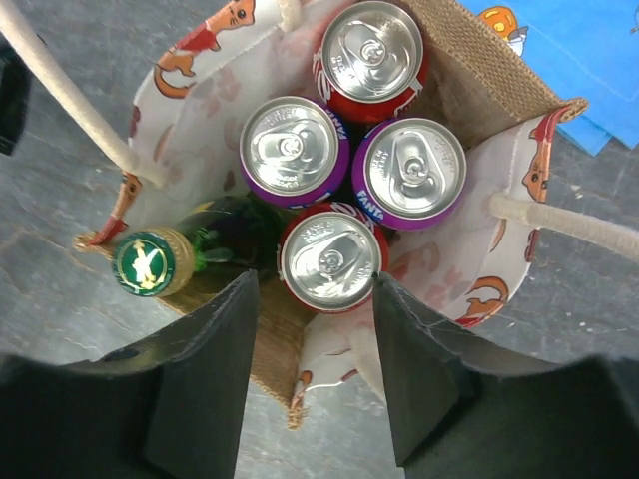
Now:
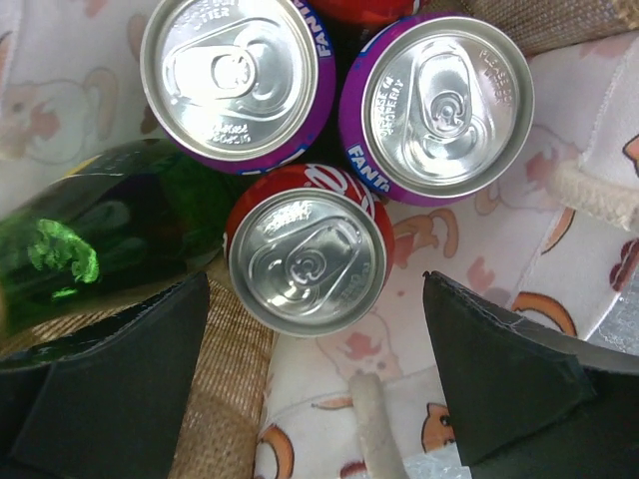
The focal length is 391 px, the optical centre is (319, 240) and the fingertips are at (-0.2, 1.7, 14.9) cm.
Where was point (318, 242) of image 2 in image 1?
[338, 245]
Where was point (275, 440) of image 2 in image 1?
[304, 377]
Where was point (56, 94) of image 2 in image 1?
[183, 158]
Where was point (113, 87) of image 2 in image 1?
[212, 157]
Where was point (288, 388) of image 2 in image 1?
[313, 347]
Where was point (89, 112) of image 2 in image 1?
[197, 171]
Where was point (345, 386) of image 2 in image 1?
[350, 342]
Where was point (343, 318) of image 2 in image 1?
[353, 298]
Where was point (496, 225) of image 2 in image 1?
[462, 243]
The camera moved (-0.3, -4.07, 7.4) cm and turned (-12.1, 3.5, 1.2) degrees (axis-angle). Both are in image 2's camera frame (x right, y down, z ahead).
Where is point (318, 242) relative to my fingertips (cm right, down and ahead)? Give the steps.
Same point in image 1: (338, 245)
Lens distortion: small
Corrected for the turn = (338, 245) rotated by (12.1, -3.5, -1.2) degrees = (313, 161)
Shift in y = 161 - 242 = -81 px
Pixels from centre = 161 - 240 = -79 px
Depth = (focal length * move down - pixels from centre * move ahead) / shift = (391 * (-4.07) - (-79) * 7.4) / (-81) = (-1591.37 - (-584.6)) / (-81) = -1006.77 / (-81) = 12.4 cm
Right of the camera = (x - centre x) * depth / focal length = (318 - 319) * 12.4 / 391 = 0.0 cm
Down from the camera = (y - centre y) * depth / focal length = (242 - 240) * 12.4 / 391 = 0.1 cm
Offset = (right, down, depth) - fingertips = (0.0, 0.1, 12.4) - (-0.2, 1.7, 14.9) = (0.2, -1.6, -2.5) cm
Would closing now pinch that exact spot? no
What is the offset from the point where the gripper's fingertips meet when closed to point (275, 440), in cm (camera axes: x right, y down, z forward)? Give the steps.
Same point in image 1: (304, 377)
Lens distortion: small
Corrected for the turn = (304, 377) rotated by (12.1, -3.5, -1.2) degrees = (283, 290)
Shift in y = 290 - 440 = -150 px
Pixels from centre = 290 - 240 = 50 px
Depth = (focal length * move down - pixels from centre * move ahead) / shift = (391 * (-4.07) - 50 * 7.4) / (-150) = (-1591.37 - 370) / (-150) = -1961.37 / (-150) = 13.1 cm
Right of the camera = (x - centre x) * depth / focal length = (275 - 319) * 13.1 / 391 = -1.5 cm
Down from the camera = (y - centre y) * depth / focal length = (440 - 240) * 13.1 / 391 = 6.7 cm
Offset = (right, down, depth) - fingertips = (-1.5, 6.7, 13.1) - (-0.2, 1.7, 14.9) = (-1.3, 5.0, -1.8) cm
Would closing now pinch that exact spot? no
